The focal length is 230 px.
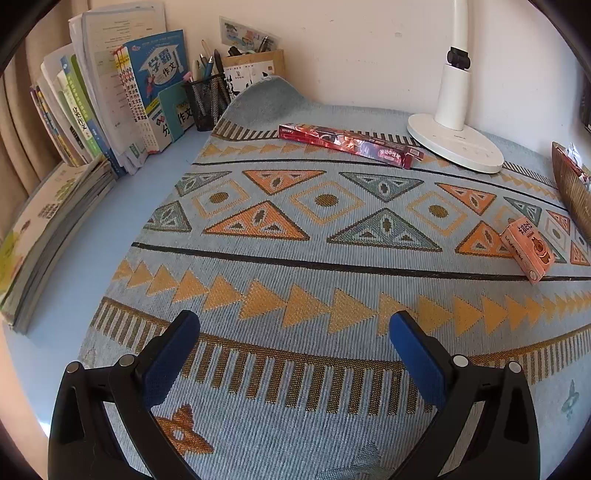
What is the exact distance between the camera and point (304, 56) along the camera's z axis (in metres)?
0.276

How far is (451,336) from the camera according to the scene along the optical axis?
104mm

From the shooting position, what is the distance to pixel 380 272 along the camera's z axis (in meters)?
0.138

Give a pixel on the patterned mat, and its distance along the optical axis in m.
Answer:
(296, 259), 0.152 m

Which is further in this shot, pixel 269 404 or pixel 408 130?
pixel 408 130

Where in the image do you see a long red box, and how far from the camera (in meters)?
(351, 144), 0.224 meters

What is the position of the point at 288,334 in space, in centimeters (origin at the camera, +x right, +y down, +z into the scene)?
(-0.3, 4.9, 12.0)

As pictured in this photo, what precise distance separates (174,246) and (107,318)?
0.286 feet

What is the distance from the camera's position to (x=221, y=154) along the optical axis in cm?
26.3

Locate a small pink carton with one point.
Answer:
(527, 255)

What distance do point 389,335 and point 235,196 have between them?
0.170 m

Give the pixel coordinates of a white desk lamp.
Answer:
[455, 142]

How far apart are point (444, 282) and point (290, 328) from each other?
105 millimetres

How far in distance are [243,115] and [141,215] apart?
19.5cm

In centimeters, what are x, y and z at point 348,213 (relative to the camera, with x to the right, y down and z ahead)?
(4.3, -2.6, 17.3)

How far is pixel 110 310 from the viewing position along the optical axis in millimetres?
136

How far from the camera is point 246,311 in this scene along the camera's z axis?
13.1 centimetres

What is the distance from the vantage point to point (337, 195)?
0.188 meters

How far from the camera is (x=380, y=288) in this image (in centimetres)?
13.1

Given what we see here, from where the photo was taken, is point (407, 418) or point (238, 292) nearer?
point (407, 418)

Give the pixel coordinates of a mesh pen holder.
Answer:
(207, 100)

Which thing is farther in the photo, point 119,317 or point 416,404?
point 119,317
